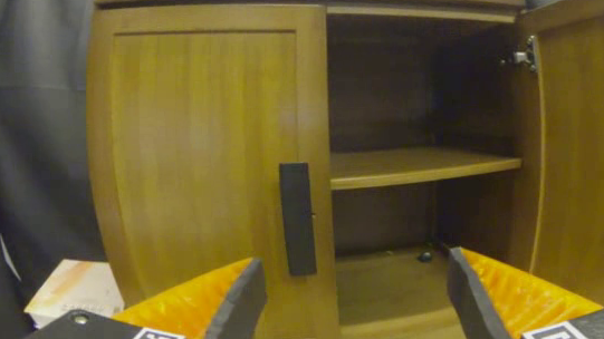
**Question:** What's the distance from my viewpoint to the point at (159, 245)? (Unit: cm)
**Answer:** Around 35.9 centimeters.

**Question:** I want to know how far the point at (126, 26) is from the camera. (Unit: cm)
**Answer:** 30.6 centimeters from the camera.

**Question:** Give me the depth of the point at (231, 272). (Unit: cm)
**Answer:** Roughly 15.8 centimeters.

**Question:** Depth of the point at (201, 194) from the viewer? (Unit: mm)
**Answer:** 348 millimeters or so.

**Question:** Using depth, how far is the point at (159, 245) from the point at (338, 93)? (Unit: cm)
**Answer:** Roughly 47.1 centimeters.

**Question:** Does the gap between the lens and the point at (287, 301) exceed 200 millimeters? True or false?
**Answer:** true

